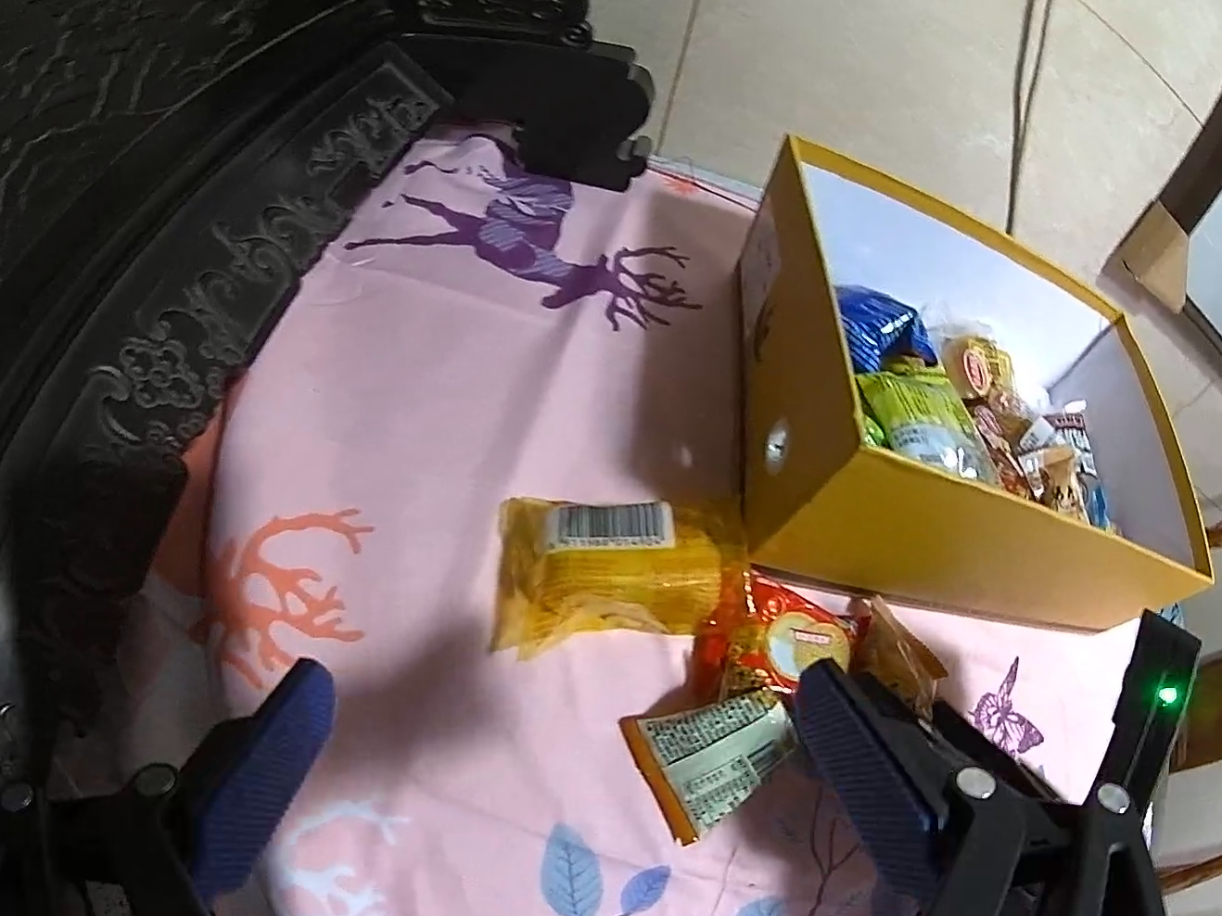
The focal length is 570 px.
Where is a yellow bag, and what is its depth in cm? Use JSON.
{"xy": [581, 568], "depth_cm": 22.3}
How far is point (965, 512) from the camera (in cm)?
17.6
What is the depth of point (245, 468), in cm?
24.5
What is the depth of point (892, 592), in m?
0.252
